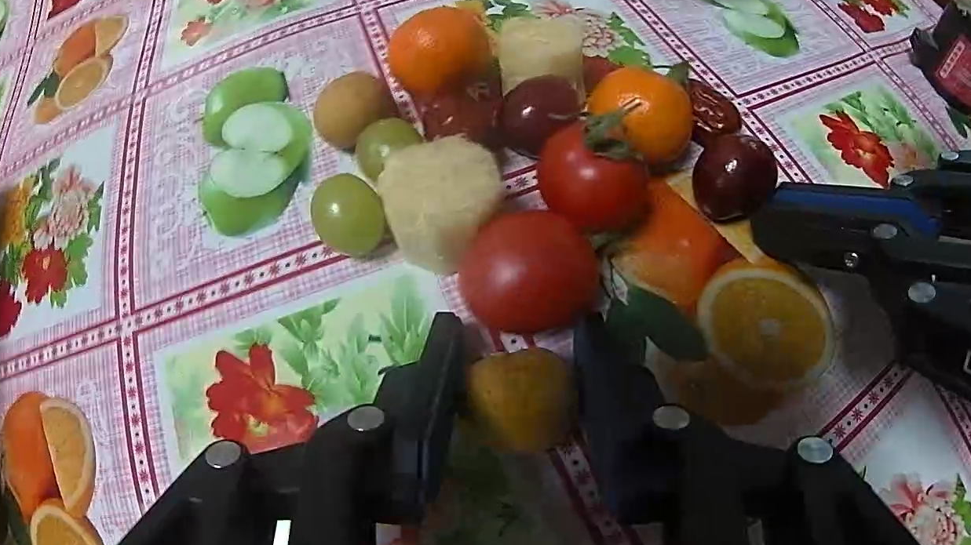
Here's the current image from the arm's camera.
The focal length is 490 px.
In the comparison between the tomato at (530,270) and the red date at (717,118), the closer to the camera is the tomato.
To fit around the tomato at (530,270), the fingers should spread 0.04m.
Measured in 3D, the distance from the tomato at (530,270) to the red date at (717,118) is 0.09m.
